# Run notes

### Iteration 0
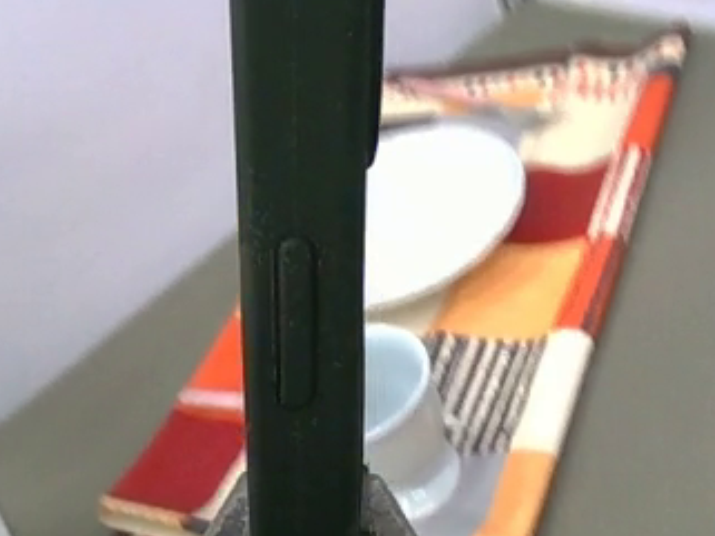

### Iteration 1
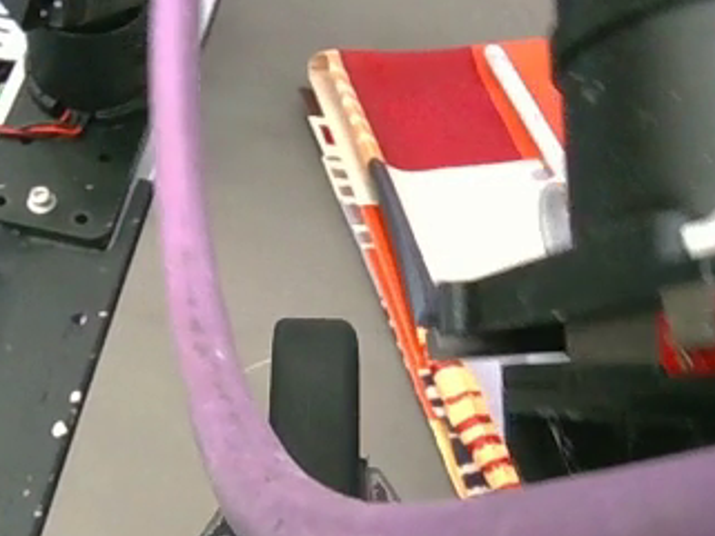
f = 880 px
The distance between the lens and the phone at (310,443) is 11 cm.
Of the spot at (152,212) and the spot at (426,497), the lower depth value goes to the spot at (426,497).
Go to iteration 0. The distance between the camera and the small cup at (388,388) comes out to 52 cm.
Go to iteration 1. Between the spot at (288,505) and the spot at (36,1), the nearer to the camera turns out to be the spot at (288,505).
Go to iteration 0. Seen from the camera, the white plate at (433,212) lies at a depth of 70 cm.
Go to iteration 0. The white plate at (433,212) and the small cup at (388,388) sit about 22 cm from each other.
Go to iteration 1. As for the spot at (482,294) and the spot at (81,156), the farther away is the spot at (81,156).
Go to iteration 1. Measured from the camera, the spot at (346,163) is 48 cm away.
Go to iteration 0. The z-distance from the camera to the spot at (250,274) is 8 cm.
